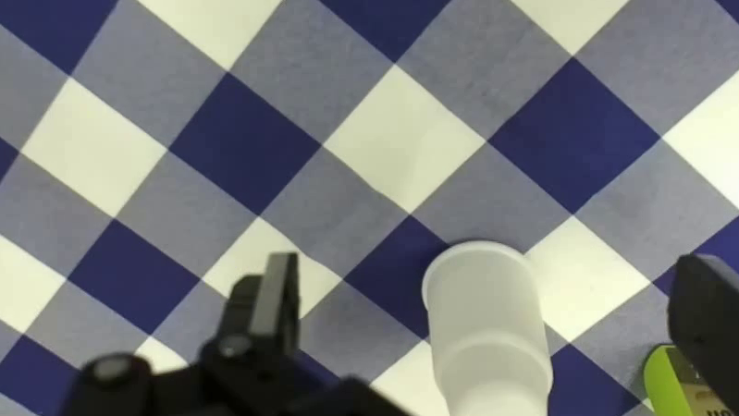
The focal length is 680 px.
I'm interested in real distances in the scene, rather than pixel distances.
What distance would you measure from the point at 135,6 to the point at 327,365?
16.4 centimetres

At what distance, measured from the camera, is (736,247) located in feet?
0.831

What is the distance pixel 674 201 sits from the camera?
9.74 inches

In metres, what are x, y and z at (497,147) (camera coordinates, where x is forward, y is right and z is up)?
(0.245, 0.046, 0.022)

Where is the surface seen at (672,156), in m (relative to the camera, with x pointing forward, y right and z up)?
(0.240, 0.106, 0.018)

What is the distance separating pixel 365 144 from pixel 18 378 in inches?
8.19

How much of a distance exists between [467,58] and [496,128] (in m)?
0.027

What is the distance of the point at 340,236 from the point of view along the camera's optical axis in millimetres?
267

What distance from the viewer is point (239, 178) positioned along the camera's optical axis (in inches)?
10.27

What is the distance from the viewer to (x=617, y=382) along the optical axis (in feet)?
0.932

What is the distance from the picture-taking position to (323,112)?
245 millimetres

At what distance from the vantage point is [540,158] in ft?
0.804

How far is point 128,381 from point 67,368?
0.783 ft

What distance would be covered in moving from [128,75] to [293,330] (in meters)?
0.149

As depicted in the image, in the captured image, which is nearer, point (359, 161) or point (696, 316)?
point (696, 316)

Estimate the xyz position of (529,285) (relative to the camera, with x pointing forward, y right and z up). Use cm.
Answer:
(25.1, 5.9, -2.8)

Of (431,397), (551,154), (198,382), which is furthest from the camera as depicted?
(431,397)

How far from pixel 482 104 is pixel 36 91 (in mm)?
166

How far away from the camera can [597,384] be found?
0.936 feet

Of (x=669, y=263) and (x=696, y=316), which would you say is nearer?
(x=696, y=316)

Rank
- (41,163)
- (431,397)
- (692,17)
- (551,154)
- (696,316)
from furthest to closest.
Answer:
(431,397), (41,163), (551,154), (692,17), (696,316)

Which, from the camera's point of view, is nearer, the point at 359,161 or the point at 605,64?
the point at 605,64

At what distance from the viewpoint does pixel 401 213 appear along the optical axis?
260mm
